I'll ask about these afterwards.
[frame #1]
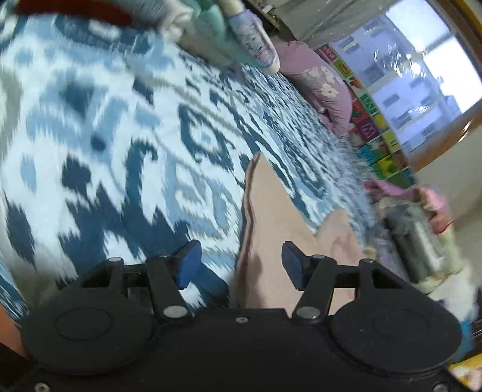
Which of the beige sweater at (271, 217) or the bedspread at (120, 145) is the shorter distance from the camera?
bedspread

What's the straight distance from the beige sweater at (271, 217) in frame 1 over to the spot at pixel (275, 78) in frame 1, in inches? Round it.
34

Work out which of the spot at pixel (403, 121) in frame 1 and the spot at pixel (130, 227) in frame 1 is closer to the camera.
spot at pixel (130, 227) in frame 1

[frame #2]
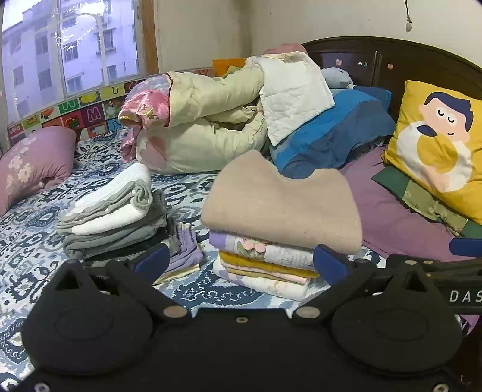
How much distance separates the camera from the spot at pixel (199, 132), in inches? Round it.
28

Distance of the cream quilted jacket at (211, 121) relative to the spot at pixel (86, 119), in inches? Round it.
46

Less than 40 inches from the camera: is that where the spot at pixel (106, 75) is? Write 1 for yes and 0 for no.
0

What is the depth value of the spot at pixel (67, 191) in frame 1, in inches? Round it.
4

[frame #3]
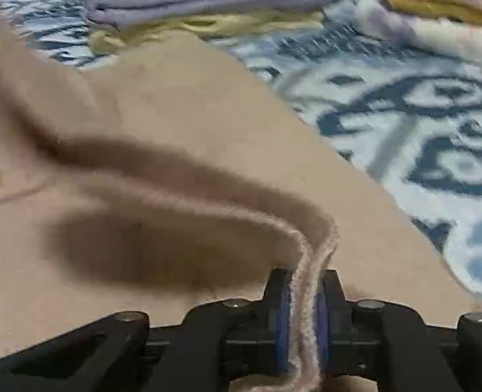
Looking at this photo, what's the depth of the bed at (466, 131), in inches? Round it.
14

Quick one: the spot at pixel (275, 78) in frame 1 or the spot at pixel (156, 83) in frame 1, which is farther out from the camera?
spot at pixel (275, 78) in frame 1

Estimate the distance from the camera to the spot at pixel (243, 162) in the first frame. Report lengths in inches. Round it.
10

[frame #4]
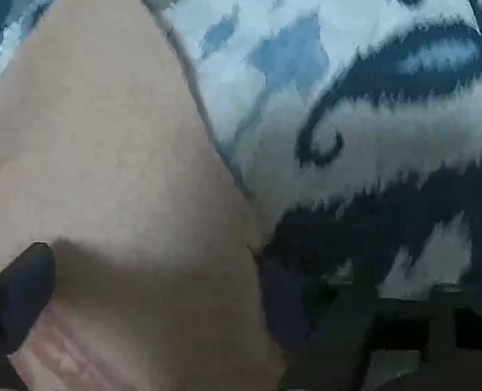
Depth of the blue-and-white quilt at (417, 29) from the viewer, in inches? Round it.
7

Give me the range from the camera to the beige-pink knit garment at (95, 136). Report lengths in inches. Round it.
6

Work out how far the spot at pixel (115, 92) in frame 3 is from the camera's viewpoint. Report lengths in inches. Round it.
15

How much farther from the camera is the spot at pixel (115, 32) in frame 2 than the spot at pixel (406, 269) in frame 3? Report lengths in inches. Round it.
36

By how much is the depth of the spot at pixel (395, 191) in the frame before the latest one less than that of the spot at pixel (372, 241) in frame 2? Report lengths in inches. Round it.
8

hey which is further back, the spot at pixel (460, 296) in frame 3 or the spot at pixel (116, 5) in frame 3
spot at pixel (116, 5) in frame 3

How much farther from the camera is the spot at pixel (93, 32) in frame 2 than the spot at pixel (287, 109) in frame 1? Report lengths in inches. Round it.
14

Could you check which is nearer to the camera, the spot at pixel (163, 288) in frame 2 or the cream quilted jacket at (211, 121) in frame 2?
spot at pixel (163, 288) in frame 2

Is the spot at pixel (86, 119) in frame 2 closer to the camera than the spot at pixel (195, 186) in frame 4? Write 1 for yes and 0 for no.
0

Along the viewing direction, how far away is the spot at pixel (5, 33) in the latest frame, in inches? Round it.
8

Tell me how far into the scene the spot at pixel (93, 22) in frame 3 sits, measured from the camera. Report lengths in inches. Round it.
19

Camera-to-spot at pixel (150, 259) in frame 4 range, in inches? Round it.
6

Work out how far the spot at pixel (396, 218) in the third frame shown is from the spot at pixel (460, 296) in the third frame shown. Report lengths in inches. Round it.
2

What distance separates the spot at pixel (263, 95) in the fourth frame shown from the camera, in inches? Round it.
7

